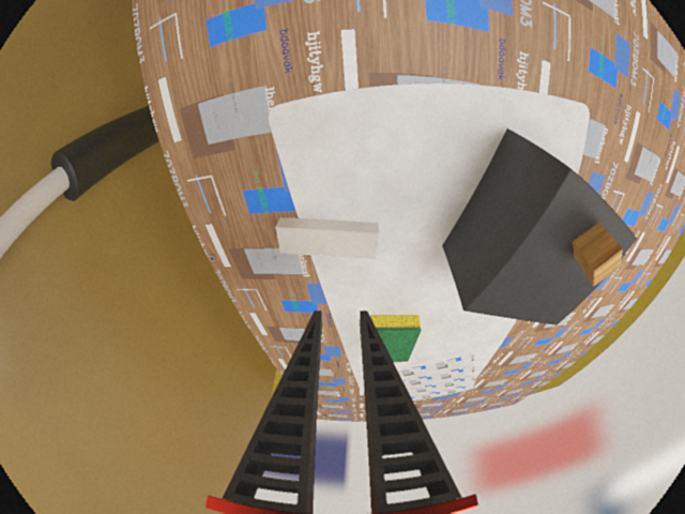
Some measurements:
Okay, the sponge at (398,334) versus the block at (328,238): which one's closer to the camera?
the block
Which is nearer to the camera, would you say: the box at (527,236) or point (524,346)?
the box at (527,236)
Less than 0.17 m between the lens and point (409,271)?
nope
